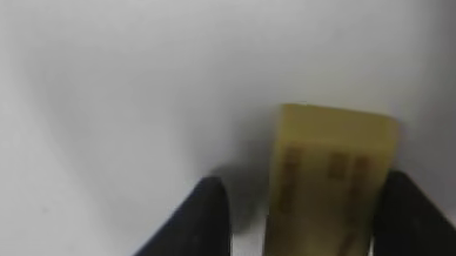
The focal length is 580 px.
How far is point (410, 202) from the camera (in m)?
0.103
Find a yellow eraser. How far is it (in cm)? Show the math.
Position in the image: (330, 180)
Endpoints: (269, 184), (377, 198)
Size in pixels = sqrt((377 - 269)^2 + (198 - 184)^2) = 109 px
Actual size: about 2.0 cm
Distance = focal length * actual size / size in pixels = 580 * 2.0 / 109 = 10.6 cm
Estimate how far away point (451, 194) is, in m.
0.117
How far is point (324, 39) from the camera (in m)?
0.101
